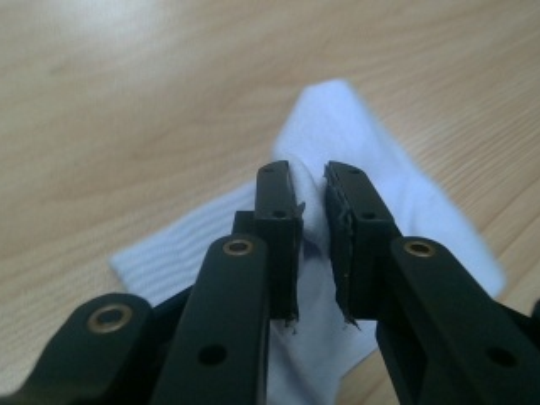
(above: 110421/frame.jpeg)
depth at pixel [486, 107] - 16.6 cm.
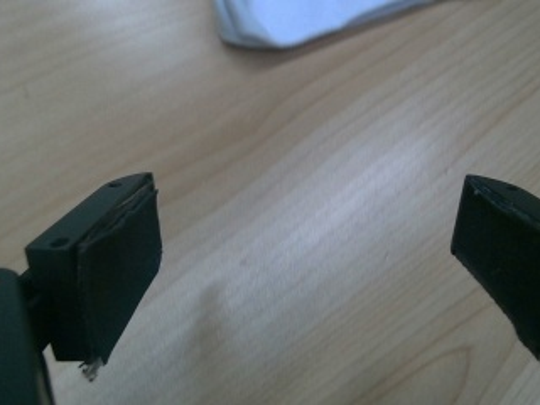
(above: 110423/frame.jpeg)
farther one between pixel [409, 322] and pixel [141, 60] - Pixel [141, 60].
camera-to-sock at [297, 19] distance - 19.4 cm.
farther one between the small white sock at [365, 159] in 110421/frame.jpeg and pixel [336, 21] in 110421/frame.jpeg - Pixel [336, 21] in 110421/frame.jpeg.
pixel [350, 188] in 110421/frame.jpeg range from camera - 9.6 cm.
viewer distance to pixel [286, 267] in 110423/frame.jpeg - 14.3 cm.
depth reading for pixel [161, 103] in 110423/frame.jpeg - 18.0 cm.
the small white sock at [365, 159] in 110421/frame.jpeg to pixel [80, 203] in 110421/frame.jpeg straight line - 10.5 cm.
